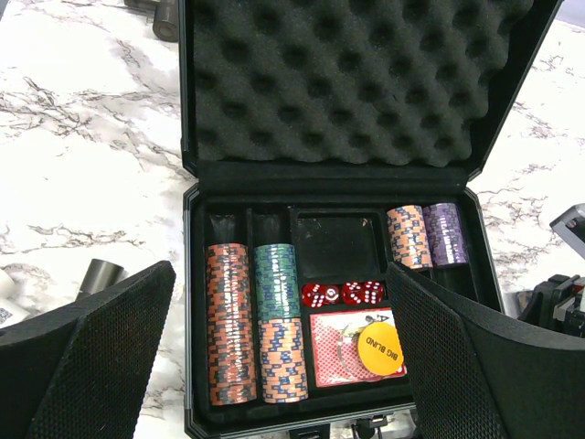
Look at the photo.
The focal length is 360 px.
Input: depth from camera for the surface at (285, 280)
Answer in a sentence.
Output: It's about 32.8 centimetres away.
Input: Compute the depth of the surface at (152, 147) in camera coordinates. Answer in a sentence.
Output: The surface at (152, 147) sits about 37.8 centimetres away.
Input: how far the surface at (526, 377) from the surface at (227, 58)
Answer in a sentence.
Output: They're about 29.9 centimetres apart.
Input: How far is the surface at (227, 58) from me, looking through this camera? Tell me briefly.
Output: 29.2 centimetres.
